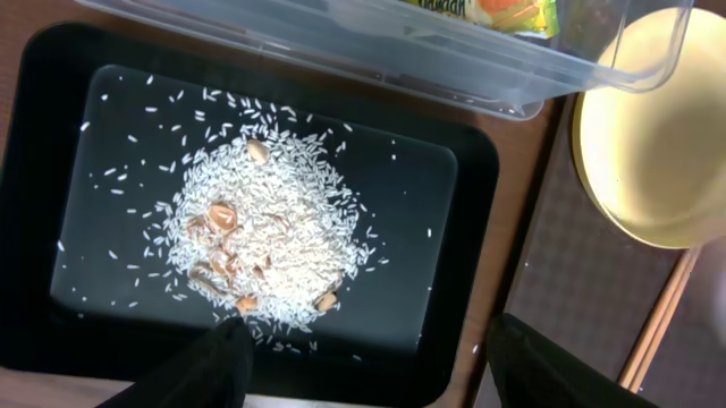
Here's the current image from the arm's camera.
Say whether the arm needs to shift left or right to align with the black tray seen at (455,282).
Right for the black tray seen at (455,282).
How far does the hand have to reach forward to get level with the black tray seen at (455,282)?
Roughly 5.4 inches.
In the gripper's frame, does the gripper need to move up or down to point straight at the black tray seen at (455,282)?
The gripper should go down.
